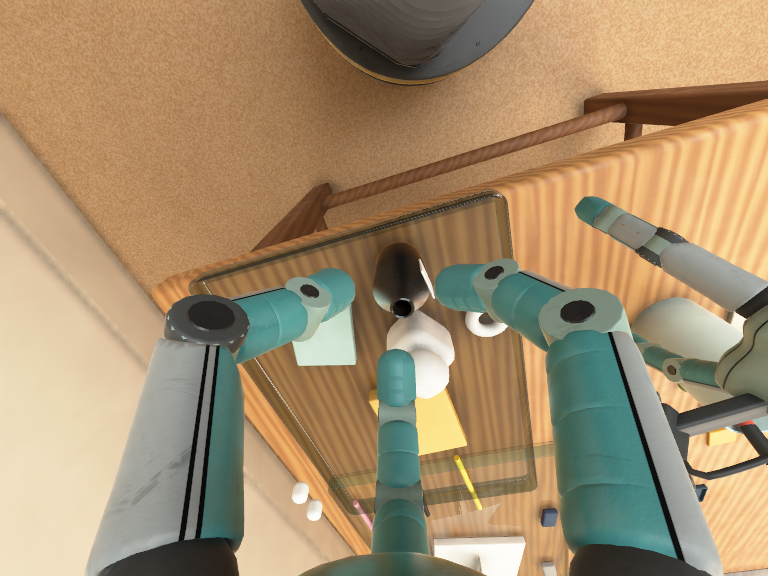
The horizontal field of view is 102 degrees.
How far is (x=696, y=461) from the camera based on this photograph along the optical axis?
0.54m

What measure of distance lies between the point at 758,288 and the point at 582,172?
19.8 centimetres

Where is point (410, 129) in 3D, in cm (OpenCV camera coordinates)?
(8.2, -48.8, 94.9)

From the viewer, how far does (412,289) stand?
0.932 feet

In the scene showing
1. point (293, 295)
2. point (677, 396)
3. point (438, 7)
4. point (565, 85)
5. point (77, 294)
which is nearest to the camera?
point (293, 295)

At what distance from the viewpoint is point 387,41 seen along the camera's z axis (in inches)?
20.34

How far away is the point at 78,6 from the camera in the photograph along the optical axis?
81.6cm

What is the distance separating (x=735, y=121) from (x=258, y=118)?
1031 mm

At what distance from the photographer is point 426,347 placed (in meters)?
0.34

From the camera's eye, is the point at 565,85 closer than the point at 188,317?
No

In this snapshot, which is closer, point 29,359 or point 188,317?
point 188,317

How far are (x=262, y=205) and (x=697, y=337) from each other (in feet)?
3.66

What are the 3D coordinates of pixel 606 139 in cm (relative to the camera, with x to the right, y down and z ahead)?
(68.8, -45.9, 95.4)

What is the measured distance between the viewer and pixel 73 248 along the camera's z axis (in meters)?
1.05

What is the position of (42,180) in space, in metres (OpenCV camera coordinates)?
(-1.117, -0.352, 1.008)

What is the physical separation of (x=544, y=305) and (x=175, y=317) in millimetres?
89

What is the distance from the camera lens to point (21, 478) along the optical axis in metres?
0.82

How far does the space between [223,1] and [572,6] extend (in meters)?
0.91

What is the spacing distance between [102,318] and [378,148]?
1143 mm

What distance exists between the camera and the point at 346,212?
1082 mm

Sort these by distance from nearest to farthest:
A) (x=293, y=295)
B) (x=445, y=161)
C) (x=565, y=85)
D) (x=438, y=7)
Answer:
1. (x=293, y=295)
2. (x=438, y=7)
3. (x=445, y=161)
4. (x=565, y=85)

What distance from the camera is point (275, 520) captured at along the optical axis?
5.650 ft

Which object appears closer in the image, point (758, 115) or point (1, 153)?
point (758, 115)
